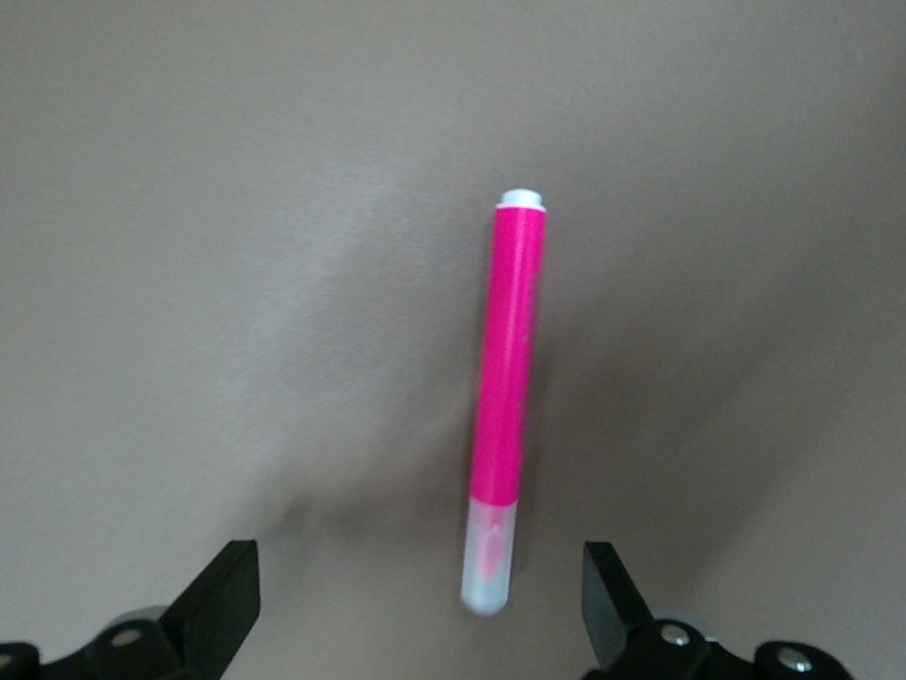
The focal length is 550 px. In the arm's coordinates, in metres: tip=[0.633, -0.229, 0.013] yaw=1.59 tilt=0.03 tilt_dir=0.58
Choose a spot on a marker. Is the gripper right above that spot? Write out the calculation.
Marker: at (517, 251)
Going straight down, the gripper lands at: (425, 525)
Gap right in the picture ≈ 0.031 m
Gap up in the picture ≈ 0.089 m
Picture right, in the arm's axes = (cos(yaw), sin(yaw)) = (cos(1.59), sin(1.59)) = (-0.019, 1.000)
Picture up, in the arm's axes = (-sin(yaw), cos(yaw)) = (-1.000, -0.019)
Move = gap right · picture right + gap up · picture up = 0.031 · (-0.019, 1.000) + 0.089 · (-1.000, -0.019) = (-0.090, 0.029) m
Goal = tip + move = (0.633, -0.229) + (-0.090, 0.029) = (0.543, -0.200) m
Distance to move = √((-0.090)² + 0.029²) = 0.095 m
Lined up (within 0.02 m)? 0.095 ≥ 0.02, so no
